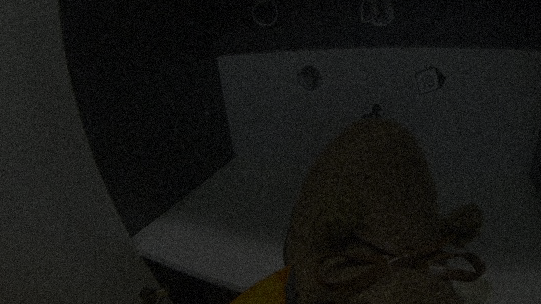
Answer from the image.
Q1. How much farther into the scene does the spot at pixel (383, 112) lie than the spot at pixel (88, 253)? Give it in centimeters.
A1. 12.2 centimetres

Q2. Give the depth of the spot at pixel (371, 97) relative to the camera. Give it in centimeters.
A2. 42.6 centimetres

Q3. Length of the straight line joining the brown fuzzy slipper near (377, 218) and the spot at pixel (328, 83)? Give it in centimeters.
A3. 35.7 centimetres

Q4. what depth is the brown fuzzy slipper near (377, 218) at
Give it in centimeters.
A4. 12.1 centimetres

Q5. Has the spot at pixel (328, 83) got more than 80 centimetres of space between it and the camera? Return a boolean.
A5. false

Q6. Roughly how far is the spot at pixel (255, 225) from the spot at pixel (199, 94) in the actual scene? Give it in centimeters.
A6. 24.2 centimetres

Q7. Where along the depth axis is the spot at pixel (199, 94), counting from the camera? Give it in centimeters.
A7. 47.9 centimetres

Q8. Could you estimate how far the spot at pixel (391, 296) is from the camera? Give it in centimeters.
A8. 9.4 centimetres

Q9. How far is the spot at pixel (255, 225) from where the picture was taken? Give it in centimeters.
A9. 36.9 centimetres

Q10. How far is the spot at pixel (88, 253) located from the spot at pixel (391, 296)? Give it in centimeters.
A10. 33.1 centimetres

